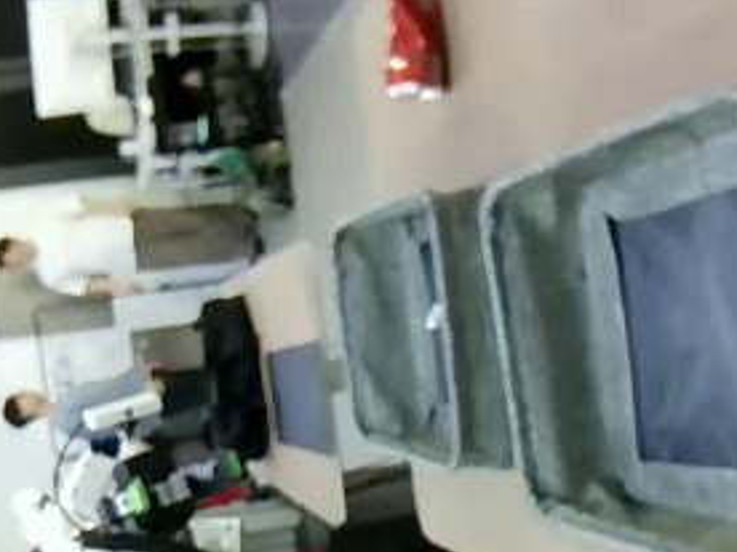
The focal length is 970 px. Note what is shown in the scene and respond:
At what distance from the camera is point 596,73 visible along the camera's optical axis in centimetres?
64.1

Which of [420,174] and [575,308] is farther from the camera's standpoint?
[420,174]

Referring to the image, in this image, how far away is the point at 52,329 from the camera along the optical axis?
5.393m

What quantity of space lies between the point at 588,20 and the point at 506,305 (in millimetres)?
203

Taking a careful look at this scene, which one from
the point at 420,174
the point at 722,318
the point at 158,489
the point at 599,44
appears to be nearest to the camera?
the point at 722,318

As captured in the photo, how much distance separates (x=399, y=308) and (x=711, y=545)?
21.23 inches

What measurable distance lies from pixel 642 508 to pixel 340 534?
1385 mm

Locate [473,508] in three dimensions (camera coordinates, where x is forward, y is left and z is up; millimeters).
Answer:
(930, -103, -223)

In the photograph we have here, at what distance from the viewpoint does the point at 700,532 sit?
518mm

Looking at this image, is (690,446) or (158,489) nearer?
(690,446)

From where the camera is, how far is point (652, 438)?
605mm

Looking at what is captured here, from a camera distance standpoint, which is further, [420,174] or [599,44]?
[420,174]

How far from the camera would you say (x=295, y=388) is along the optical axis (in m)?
2.114

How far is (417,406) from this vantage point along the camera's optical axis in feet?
3.231

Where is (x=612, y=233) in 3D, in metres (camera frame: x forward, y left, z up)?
(0.625, -0.157, 0.030)

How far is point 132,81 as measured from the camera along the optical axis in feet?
16.216

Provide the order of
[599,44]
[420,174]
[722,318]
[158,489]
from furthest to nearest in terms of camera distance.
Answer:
[420,174] → [158,489] → [599,44] → [722,318]

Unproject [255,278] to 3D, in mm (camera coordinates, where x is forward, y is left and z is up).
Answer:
(2341, 270, -4)

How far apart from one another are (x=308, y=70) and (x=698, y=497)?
12.770 ft

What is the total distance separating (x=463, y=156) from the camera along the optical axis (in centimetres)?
87.3

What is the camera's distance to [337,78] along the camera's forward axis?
3.844 m

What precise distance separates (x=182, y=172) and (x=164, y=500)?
4.260 meters
